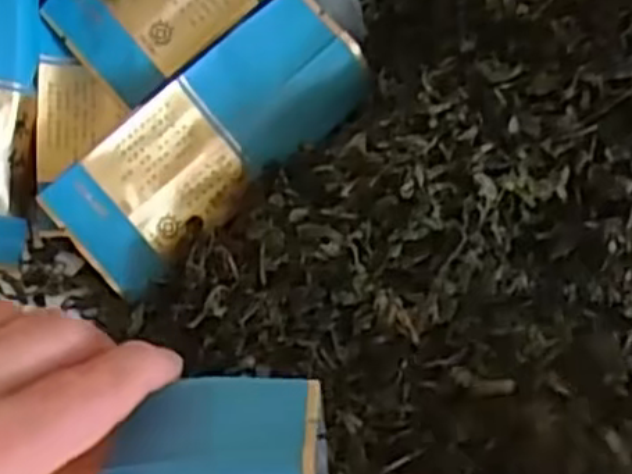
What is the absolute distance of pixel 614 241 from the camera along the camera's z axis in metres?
0.30

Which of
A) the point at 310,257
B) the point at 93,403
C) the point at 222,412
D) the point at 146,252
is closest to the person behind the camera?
the point at 93,403

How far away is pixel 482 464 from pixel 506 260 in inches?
2.73

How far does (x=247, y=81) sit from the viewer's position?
0.35 m

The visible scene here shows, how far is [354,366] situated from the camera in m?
0.32

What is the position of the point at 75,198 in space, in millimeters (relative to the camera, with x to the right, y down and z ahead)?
(-89, -14, 334)

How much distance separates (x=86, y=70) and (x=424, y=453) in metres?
0.19

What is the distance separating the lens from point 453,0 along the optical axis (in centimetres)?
35.8

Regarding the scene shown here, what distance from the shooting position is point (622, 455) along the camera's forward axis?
305 mm

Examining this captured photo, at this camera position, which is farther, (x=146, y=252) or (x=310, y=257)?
(x=146, y=252)

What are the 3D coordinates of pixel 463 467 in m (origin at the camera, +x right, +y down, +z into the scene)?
(0.049, 0.078, 0.320)

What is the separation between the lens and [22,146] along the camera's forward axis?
1.133 feet

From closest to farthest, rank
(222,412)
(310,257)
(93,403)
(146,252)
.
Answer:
1. (93,403)
2. (222,412)
3. (310,257)
4. (146,252)

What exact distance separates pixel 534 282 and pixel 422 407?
5.7 centimetres

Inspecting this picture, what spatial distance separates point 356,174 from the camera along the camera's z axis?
32.1 centimetres

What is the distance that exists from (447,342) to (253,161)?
3.96 inches

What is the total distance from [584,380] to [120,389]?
0.16 meters

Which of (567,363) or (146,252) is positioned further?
(146,252)

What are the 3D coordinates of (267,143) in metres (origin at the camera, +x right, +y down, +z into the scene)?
(-0.019, -0.036, 0.356)

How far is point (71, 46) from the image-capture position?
1.162ft

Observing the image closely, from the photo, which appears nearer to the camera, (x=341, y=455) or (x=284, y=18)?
(x=341, y=455)

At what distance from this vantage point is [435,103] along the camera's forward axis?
1.099ft

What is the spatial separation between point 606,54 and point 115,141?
0.565 feet
